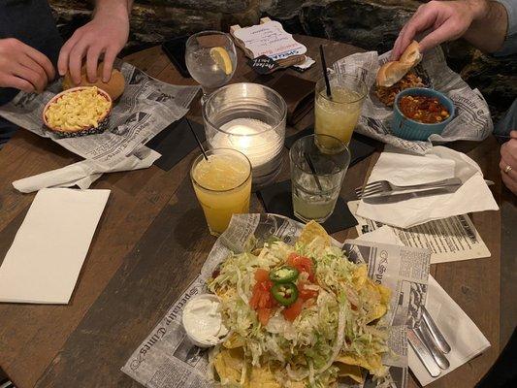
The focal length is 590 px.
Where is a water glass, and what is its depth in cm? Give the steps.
Position in the image: (317, 176)
Opposite edges: (309, 220), (323, 135)
Apparent span = sqrt((323 - 309)^2 + (220 - 135)^2) = 86 px
Actual span ≈ 13.1 cm
Distance from the camera = focal length * actual span / apparent span = 590 * 13.1 / 86 = 89.9 cm
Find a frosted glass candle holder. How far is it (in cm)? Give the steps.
Position in the image: (248, 126)
Opposite edges: (224, 86), (277, 174)
Apparent span = sqrt((277 - 224)^2 + (174 - 86)^2) = 103 px
Actual span ≈ 16.8 cm
Distance from the camera = focal length * actual span / apparent span = 590 * 16.8 / 103 = 96.2 cm
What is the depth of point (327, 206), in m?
0.875
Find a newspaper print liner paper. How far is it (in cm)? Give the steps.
Position in the image: (435, 79)
Opposite edges: (334, 69), (491, 119)
Apparent span = sqrt((491 - 334)^2 + (119 - 69)^2) = 165 px
Actual span ≈ 30.2 cm
Distance from the camera = focal length * actual span / apparent span = 590 * 30.2 / 165 = 108.0 cm
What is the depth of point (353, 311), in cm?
75.2
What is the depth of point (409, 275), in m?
0.802
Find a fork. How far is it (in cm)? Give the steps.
Position in the image: (396, 189)
Opposite edges: (355, 192), (461, 182)
Apparent span = sqrt((461 - 355)^2 + (192 - 182)^2) = 106 px
Actual span ≈ 16.9 cm
Distance from the camera = focal length * actual span / apparent span = 590 * 16.9 / 106 = 94.1 cm
